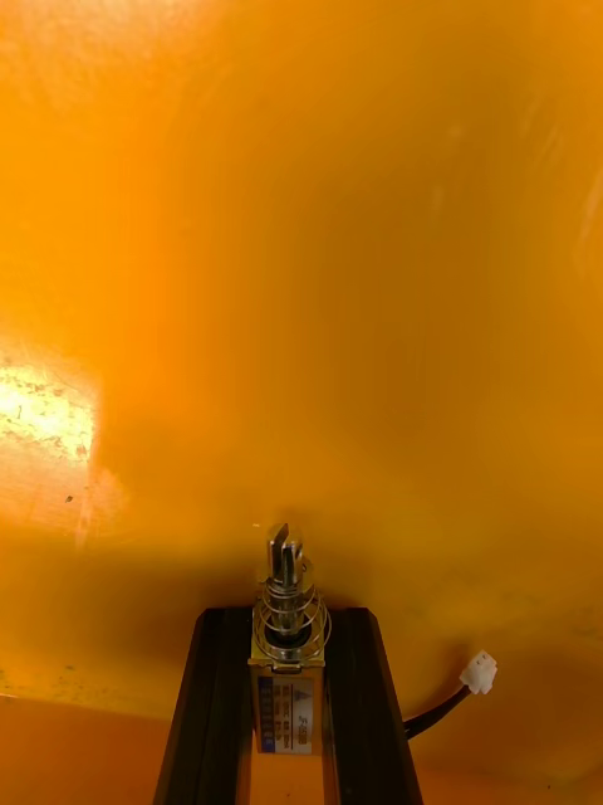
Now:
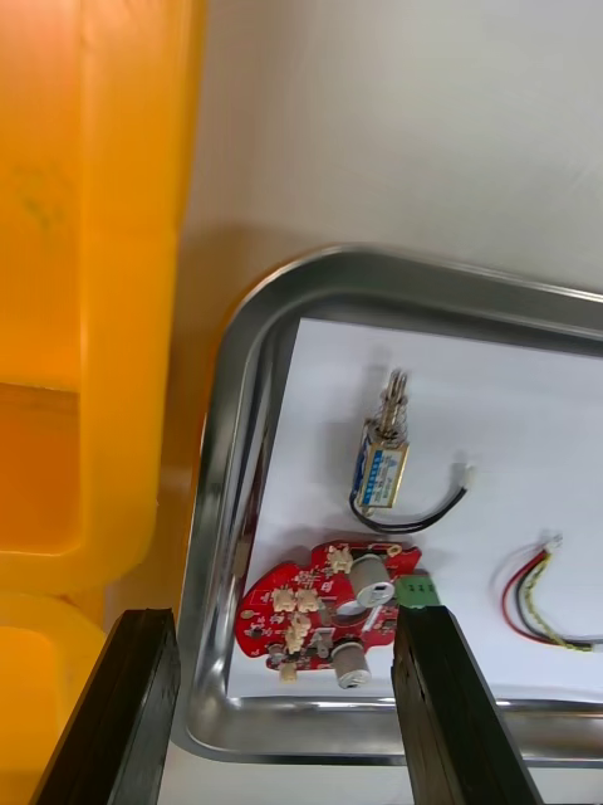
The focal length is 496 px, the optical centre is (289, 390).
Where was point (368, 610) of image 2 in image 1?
out of view
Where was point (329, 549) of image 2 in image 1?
out of view
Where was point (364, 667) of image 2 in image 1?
out of view
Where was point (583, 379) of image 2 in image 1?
out of view
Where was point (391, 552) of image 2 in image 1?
out of view
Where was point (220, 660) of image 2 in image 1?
out of view
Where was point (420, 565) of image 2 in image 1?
out of view
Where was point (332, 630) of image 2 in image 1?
out of view
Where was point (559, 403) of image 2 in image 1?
out of view
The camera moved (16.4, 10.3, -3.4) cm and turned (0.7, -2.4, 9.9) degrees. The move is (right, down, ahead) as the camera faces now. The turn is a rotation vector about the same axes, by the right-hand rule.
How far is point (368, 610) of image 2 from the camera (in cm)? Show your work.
Same point in image 1: out of view, so can't triangulate
Estimated depth ≈ 23.0 cm
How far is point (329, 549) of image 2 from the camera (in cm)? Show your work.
Same point in image 1: out of view, so can't triangulate
Estimated depth ≈ 20.3 cm
